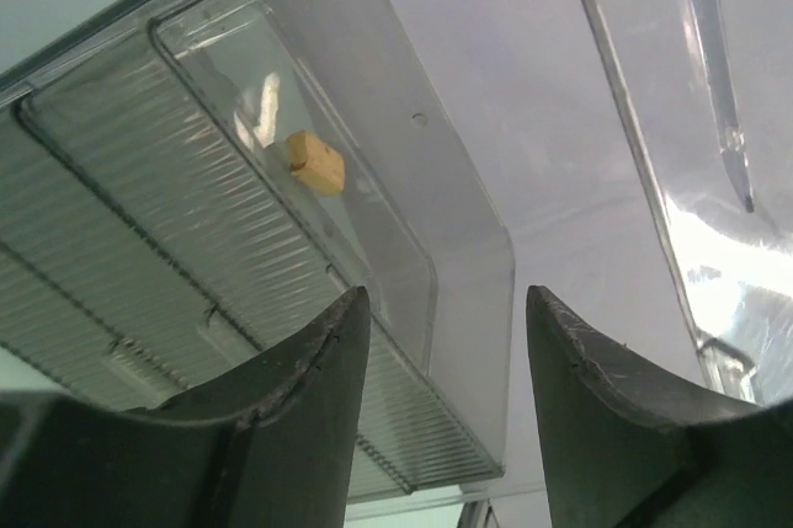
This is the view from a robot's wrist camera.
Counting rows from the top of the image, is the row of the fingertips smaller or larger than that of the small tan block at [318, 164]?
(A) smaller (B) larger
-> B
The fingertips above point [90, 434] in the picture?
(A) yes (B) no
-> A
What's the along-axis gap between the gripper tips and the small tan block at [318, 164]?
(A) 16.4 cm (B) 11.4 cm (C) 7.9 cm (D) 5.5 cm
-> B
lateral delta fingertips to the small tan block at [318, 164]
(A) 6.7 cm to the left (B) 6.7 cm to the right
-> A
